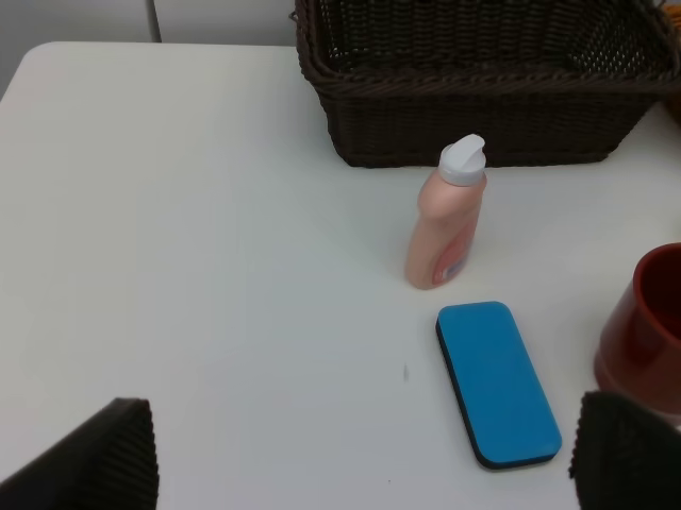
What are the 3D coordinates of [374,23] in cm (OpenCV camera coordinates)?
(2.7, -23.1, 63.6)

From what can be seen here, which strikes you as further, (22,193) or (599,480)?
(22,193)

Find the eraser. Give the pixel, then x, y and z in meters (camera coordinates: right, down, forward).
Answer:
(497, 384), at (0.097, 0.080, 0.415)

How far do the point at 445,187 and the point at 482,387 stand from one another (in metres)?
0.129

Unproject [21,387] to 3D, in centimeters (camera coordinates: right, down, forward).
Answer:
(-20.2, 8.0, 40.6)

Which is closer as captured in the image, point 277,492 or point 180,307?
point 277,492

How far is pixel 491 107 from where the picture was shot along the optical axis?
1.644 ft

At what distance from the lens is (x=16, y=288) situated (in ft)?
1.483

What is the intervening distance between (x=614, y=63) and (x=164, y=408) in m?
0.492

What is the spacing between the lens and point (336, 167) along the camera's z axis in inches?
22.04

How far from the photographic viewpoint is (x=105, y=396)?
1.333 ft

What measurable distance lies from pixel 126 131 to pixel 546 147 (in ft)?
1.195

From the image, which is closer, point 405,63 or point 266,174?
point 266,174

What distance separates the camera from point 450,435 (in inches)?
16.04

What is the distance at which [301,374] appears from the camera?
1.394 ft

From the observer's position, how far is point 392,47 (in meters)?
0.651

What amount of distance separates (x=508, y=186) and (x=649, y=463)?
48.3cm

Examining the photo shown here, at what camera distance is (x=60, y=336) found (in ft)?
1.411
